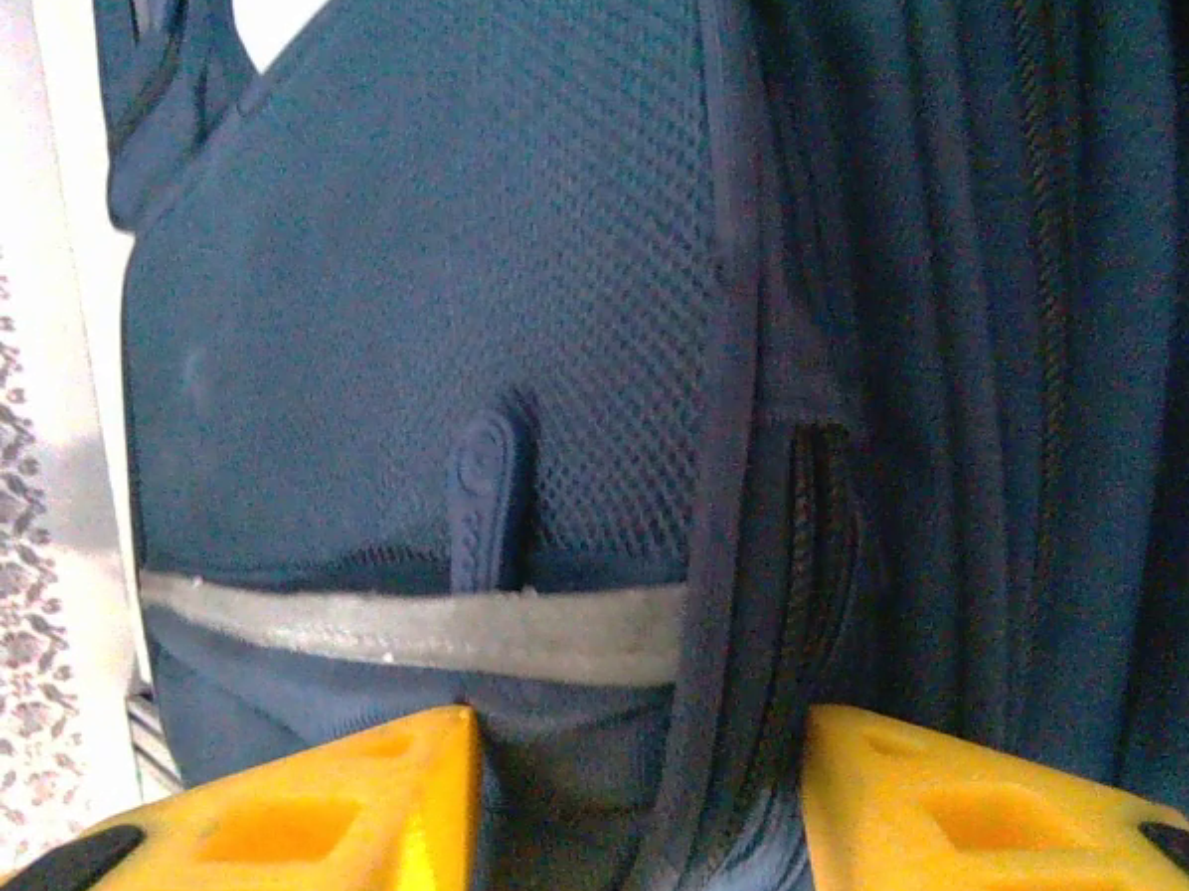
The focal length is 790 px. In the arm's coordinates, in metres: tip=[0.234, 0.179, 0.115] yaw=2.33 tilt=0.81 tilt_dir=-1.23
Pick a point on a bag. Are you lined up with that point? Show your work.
Bag: pixel (599, 315)
Going straight down, the gripper lands at: (641, 743)
Gap right in the picture: about -0.004 m
Gap up in the picture: about 0.051 m
Picture right, in the arm's axes = (cos(yaw), sin(yaw)) = (cos(2.33), sin(2.33)) = (-0.688, 0.725)
Picture up, in the arm's axes = (-sin(yaw), cos(yaw)) = (-0.725, -0.688)
Move = gap right * picture right + gap up * picture up = -0.004 * (-0.688, 0.725) + 0.051 * (-0.725, -0.688) = (-0.034, -0.038) m
Goal = tip + move = (0.234, 0.179) + (-0.034, -0.038) = (0.200, 0.141) m
Length of the move = sqrt((-0.034)^2 + (-0.038)^2) = 0.051 m
Lined up (within 0.02 m)? 0.051 >= 0.02, so no
